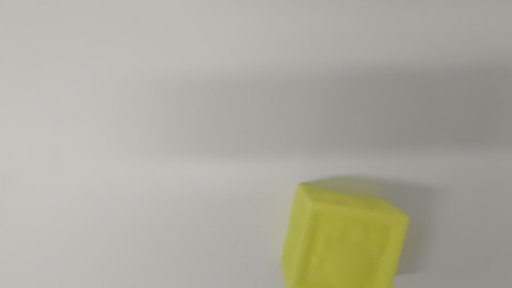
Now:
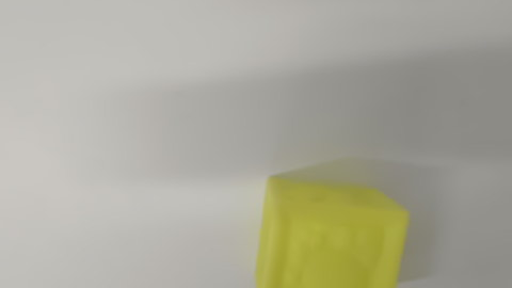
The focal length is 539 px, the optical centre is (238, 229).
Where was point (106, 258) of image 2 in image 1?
[162, 240]
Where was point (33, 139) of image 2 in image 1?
[115, 141]
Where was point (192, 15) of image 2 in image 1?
[250, 54]
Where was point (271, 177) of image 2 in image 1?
[301, 184]
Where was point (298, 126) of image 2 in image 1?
[325, 145]
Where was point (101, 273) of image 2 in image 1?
[158, 252]
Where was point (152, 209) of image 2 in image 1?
[203, 203]
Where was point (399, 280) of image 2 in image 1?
[396, 273]
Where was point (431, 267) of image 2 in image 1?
[422, 264]
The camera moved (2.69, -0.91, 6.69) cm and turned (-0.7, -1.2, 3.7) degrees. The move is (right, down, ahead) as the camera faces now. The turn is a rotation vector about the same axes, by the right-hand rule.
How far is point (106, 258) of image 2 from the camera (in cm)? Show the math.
Same point in image 1: (162, 240)
Lens distortion: small
Without the rotation = (162, 240) rotated by (0.7, 1.2, -3.7) degrees = (174, 238)
Parallax in x = 174 - 106 = 68 px
Pixels from centre = 174 - 238 = -64 px
Depth = (focal length * move right - pixels from centre * move ahead) / parallax = (539 * 2.69 - (-64) * 6.69) / 68 = (1449.91 - (-428.16)) / 68 = 1878.07 / 68 = 27.6 cm
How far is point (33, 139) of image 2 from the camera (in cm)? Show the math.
Same point in image 1: (115, 141)
Lens distortion: small
Without the rotation = (115, 141) rotated by (0.7, 1.2, -3.7) degrees = (121, 142)
Parallax in x = 121 - 33 = 88 px
Pixels from centre = 121 - 238 = -117 px
Depth = (focal length * move right - pixels from centre * move ahead) / parallax = (539 * 2.69 - (-117) * 6.69) / 88 = (1449.91 - (-782.73)) / 88 = 2232.64 / 88 = 25.4 cm
